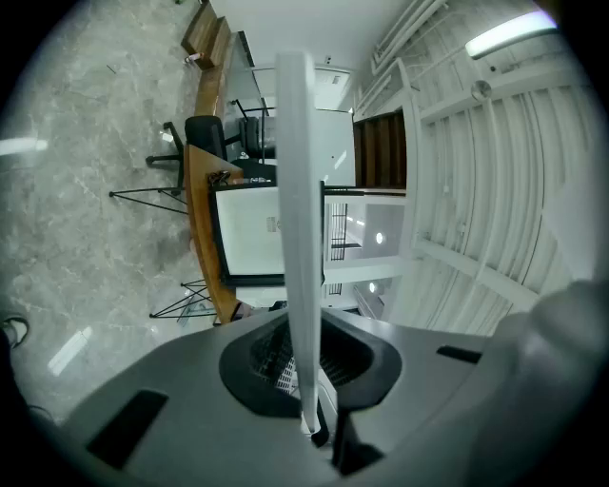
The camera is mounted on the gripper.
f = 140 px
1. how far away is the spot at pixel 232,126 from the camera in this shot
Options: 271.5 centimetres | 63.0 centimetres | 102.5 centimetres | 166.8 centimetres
166.8 centimetres
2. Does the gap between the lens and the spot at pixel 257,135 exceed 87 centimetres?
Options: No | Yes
Yes
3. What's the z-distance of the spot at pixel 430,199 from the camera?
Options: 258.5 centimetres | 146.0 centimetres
146.0 centimetres
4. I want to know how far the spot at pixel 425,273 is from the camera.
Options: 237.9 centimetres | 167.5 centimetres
167.5 centimetres
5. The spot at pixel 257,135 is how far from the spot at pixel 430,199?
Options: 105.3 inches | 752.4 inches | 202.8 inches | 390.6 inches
105.3 inches
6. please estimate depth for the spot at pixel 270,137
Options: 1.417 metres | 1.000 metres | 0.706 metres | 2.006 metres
2.006 metres
